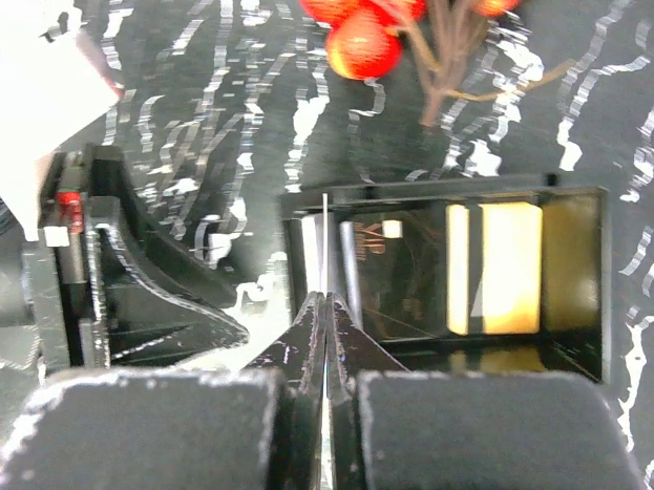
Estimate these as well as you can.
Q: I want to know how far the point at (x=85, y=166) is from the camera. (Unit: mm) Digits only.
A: 194
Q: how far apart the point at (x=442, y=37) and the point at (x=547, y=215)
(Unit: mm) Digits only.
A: 128
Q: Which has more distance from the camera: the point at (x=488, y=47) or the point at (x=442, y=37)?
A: point at (x=488, y=47)
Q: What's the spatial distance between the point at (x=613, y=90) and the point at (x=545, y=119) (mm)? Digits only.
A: 46
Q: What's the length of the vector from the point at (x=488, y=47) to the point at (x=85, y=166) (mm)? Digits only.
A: 250
